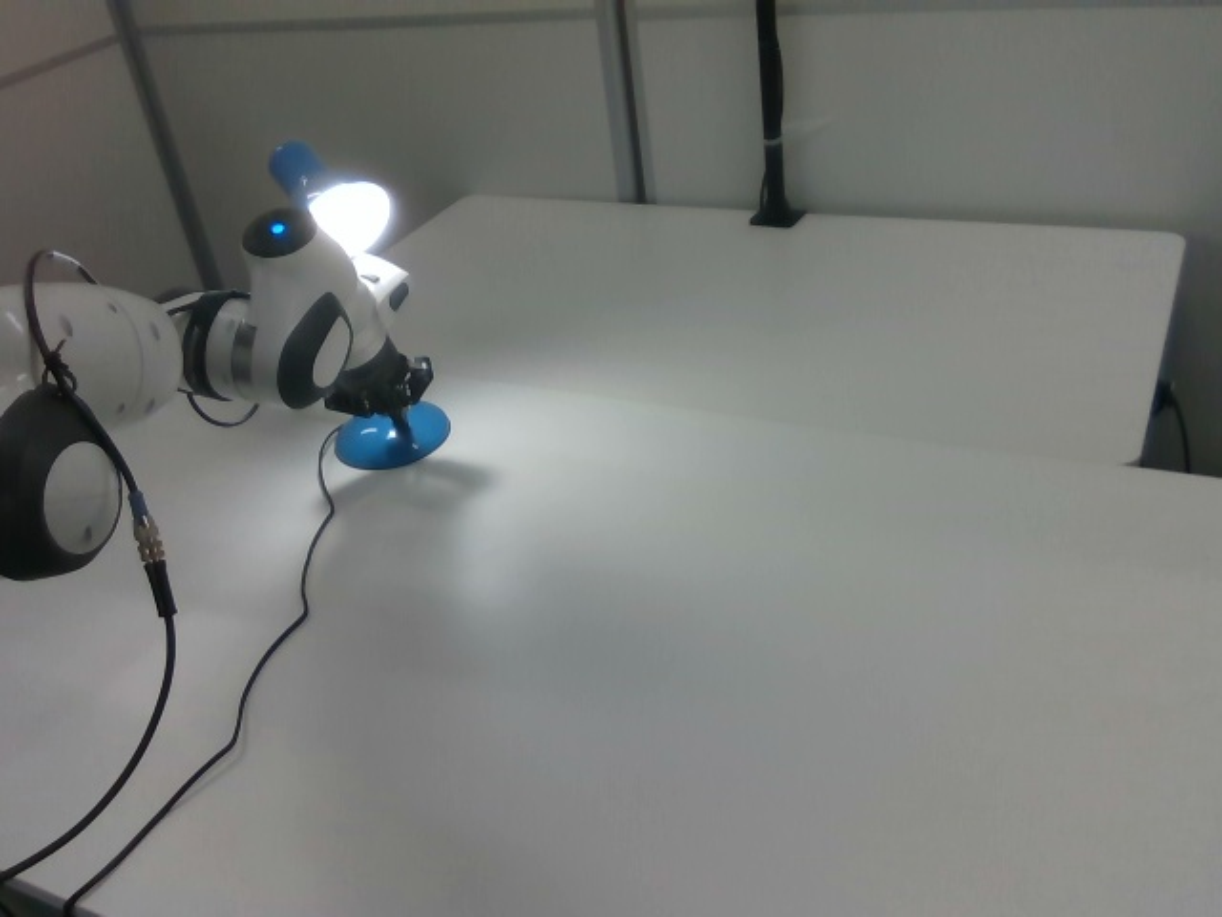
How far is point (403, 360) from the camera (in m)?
1.29
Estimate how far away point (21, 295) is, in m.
0.77
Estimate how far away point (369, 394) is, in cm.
128.8
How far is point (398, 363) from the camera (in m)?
1.27
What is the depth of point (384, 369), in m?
1.24
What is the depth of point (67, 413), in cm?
71.3
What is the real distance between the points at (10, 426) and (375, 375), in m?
0.56
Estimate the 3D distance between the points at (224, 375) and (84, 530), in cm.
38.5
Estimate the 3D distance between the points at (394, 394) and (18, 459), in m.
0.64
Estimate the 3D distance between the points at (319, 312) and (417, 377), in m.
0.24
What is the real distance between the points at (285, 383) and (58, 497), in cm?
38.4
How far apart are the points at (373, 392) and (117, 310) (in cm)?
48.2
